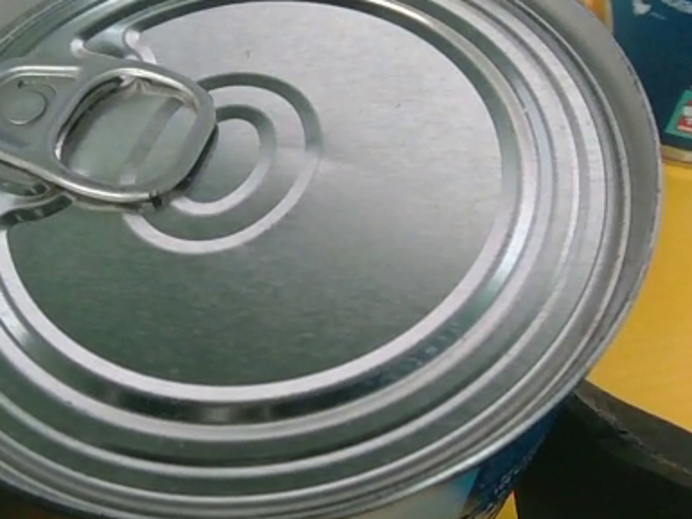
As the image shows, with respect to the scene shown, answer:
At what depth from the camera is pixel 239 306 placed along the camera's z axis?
0.07m

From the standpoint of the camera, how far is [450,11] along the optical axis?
89 millimetres

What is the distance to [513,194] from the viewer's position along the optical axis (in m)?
0.07

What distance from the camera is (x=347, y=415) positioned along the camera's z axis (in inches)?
2.52

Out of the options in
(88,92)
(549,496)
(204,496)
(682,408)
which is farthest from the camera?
(682,408)

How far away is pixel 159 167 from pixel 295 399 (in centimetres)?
3.2

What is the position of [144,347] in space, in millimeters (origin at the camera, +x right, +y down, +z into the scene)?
(-20, 9, 68)

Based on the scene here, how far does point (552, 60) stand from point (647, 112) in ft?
0.04

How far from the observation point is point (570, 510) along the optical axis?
109 mm

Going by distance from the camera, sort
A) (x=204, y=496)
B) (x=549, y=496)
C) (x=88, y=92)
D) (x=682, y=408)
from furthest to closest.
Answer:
1. (x=682, y=408)
2. (x=549, y=496)
3. (x=88, y=92)
4. (x=204, y=496)

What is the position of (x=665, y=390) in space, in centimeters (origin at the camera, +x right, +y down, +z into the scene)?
(7.9, 3.2, 17.6)

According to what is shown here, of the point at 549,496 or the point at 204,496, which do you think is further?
the point at 549,496

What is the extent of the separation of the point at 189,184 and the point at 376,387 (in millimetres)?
32

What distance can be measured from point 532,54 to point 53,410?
6.7 centimetres

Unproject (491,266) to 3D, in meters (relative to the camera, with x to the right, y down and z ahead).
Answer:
(0.014, 0.001, 0.071)

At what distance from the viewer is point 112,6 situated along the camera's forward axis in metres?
0.09

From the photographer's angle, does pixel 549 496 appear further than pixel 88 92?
Yes

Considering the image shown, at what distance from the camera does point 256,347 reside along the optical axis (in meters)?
0.07

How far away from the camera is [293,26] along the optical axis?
0.295 ft

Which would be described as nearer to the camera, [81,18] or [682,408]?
[81,18]

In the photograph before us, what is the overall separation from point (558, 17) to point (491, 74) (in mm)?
12

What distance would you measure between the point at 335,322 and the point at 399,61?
0.04 meters

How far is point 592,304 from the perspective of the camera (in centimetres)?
6.9
